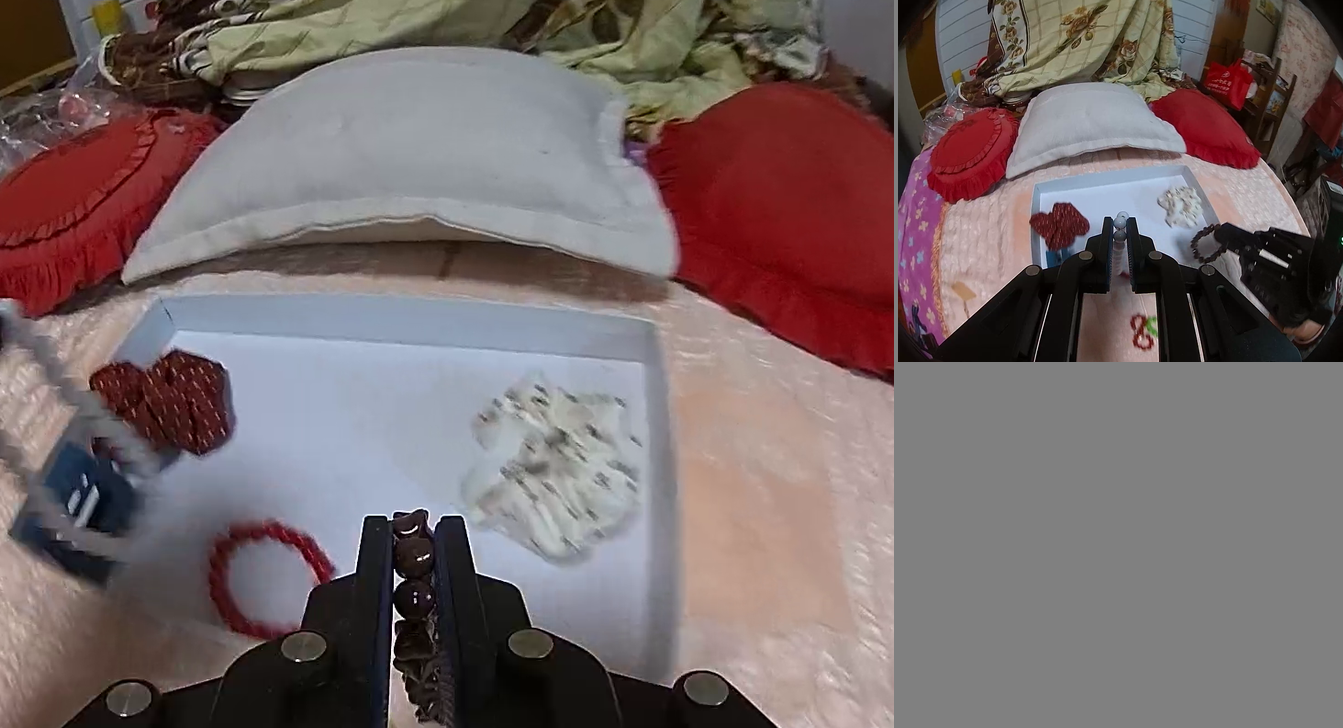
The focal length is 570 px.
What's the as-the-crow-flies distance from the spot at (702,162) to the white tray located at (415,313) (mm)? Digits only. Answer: 282
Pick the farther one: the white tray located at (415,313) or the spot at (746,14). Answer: spot at (746,14)
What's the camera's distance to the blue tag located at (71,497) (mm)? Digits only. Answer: 247
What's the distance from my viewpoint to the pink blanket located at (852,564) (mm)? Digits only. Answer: 222
